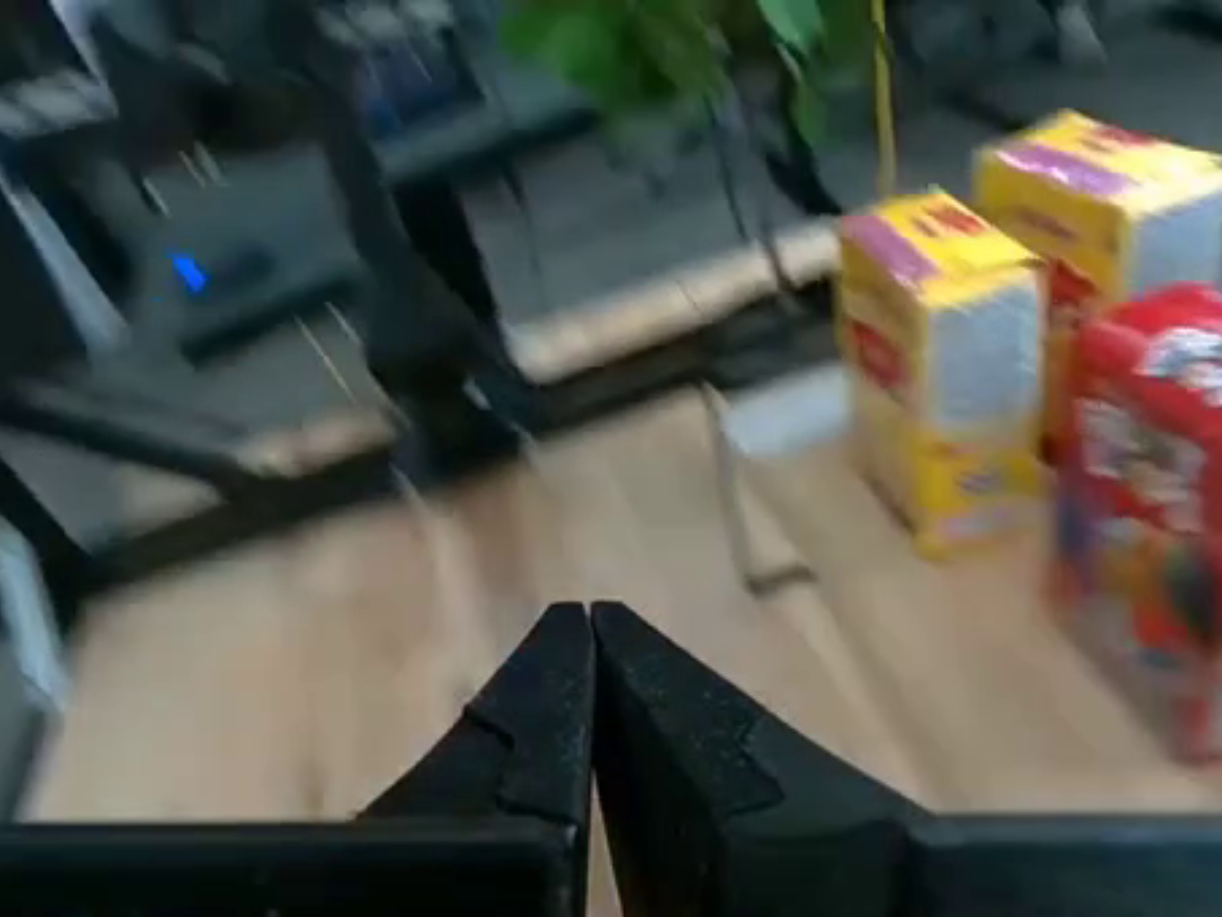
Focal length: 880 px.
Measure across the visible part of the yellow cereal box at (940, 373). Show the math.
True size ≈ 13.7 cm
Edge pixels: (940, 192), (940, 554)
Size in pixels = 554 − 192 = 362 px
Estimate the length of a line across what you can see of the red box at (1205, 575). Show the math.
True size ≈ 13.6 cm
Edge pixels: (1205, 287), (1205, 756)
Size in pixels = 756 − 287 = 469 px
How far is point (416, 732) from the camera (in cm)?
55.9
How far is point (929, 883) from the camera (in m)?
0.035
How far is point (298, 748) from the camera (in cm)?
57.7
